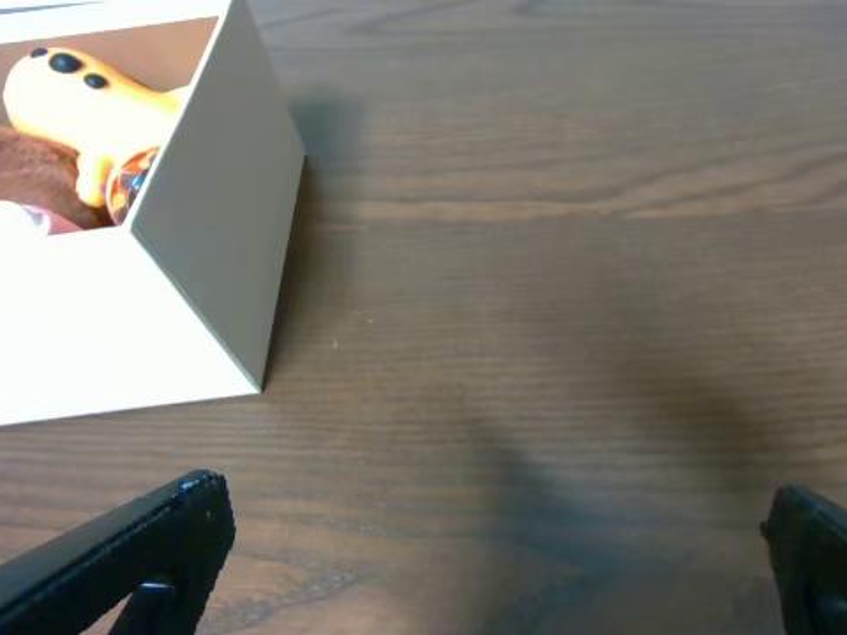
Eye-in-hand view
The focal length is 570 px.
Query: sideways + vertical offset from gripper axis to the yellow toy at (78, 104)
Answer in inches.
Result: left: 8.1; up: 2.0
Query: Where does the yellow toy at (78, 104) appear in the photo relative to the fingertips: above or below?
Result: above
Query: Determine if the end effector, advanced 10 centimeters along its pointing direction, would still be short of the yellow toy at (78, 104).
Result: yes
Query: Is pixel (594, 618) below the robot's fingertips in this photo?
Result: yes
